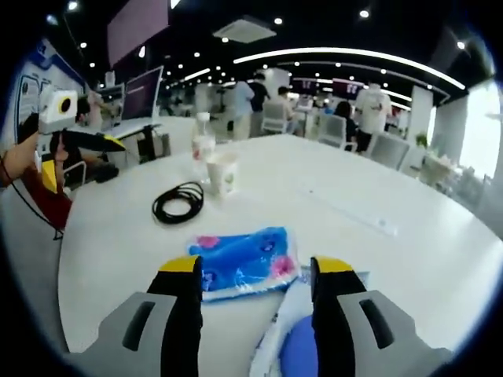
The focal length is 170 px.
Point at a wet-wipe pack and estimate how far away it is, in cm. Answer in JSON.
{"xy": [252, 263], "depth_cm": 19.4}
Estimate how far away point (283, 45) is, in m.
3.012
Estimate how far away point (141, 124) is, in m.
0.495
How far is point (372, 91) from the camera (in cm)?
158.0
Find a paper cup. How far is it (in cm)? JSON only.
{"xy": [222, 164], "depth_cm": 32.2}
